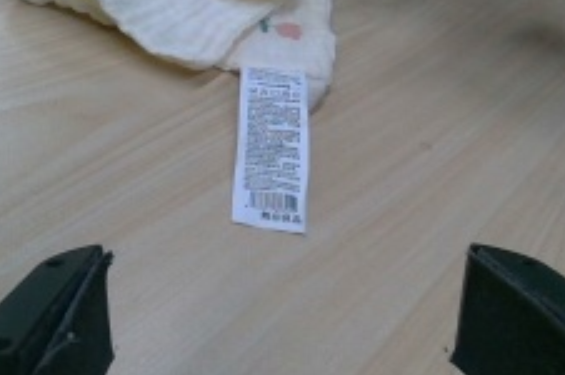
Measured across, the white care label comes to 28 mm.
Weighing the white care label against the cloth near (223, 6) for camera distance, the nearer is the white care label.
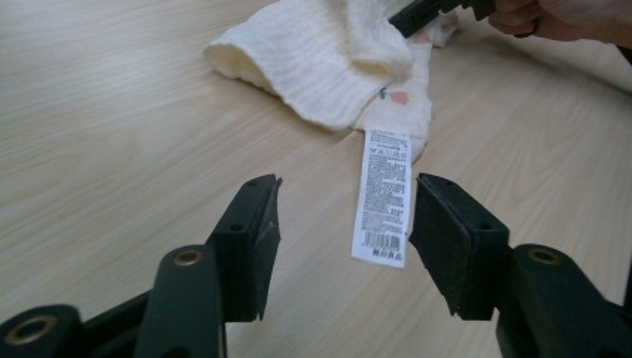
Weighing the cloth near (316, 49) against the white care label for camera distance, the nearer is the white care label.
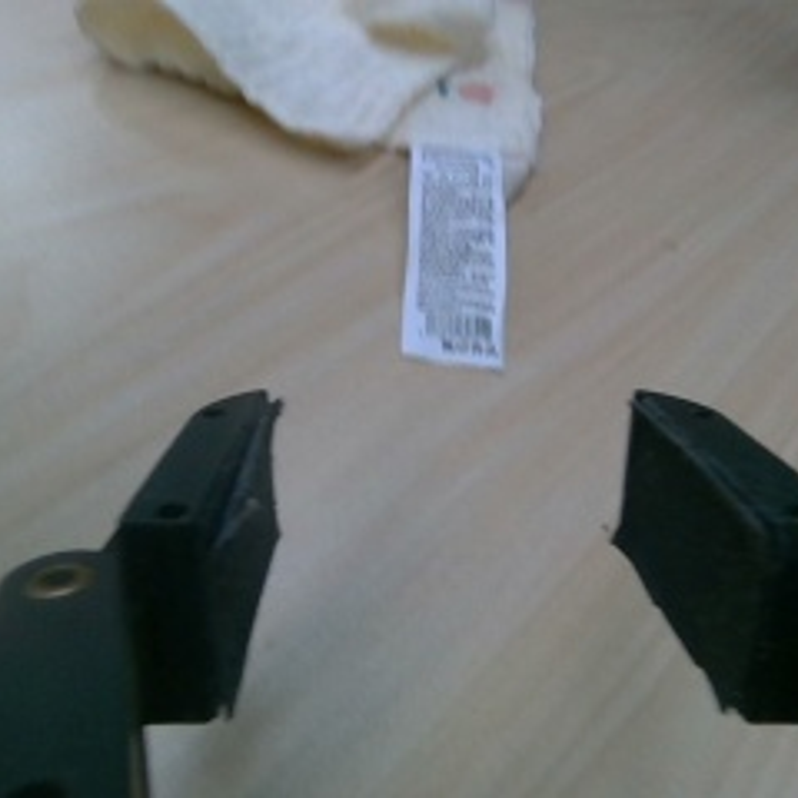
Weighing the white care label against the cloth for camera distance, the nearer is the white care label.
